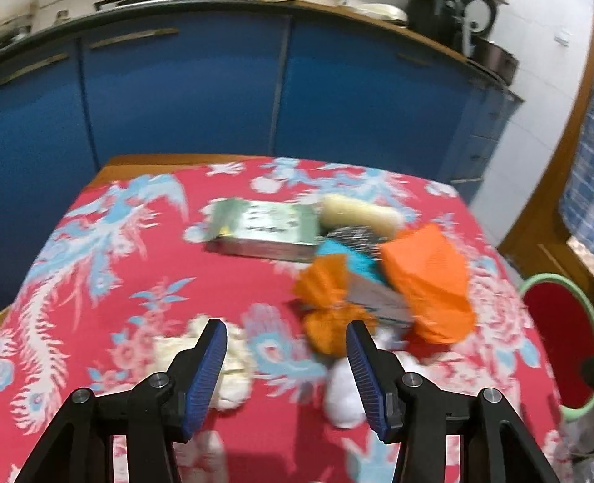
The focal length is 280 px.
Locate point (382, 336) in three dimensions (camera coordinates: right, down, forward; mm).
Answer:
(65, 71, 195)

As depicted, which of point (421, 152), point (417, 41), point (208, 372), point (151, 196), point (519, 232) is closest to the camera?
point (208, 372)

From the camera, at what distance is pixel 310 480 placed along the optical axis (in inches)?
5.10

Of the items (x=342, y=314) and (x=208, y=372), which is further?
(x=342, y=314)

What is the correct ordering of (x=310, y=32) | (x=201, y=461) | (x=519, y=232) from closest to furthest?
(x=201, y=461)
(x=310, y=32)
(x=519, y=232)

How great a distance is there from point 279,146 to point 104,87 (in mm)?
404

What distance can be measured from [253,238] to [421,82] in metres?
0.731

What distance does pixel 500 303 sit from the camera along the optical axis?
25.6 centimetres

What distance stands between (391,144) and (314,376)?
0.762 m

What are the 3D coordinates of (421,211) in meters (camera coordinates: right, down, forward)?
(0.170, -0.042, 0.358)

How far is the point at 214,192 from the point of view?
32.3cm

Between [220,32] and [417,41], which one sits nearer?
[220,32]

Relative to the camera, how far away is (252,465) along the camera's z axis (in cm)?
13.3

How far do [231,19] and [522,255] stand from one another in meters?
1.585

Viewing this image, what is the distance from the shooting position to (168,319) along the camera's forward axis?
0.199 m

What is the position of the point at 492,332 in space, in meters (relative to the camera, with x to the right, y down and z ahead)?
(0.201, 0.090, 0.226)

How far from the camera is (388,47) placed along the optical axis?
0.537 metres

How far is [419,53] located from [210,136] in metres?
0.588

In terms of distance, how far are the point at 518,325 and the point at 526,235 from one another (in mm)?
1282

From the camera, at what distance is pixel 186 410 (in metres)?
0.063

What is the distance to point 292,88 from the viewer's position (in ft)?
1.740

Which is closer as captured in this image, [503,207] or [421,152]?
[421,152]

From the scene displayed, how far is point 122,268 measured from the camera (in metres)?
0.225
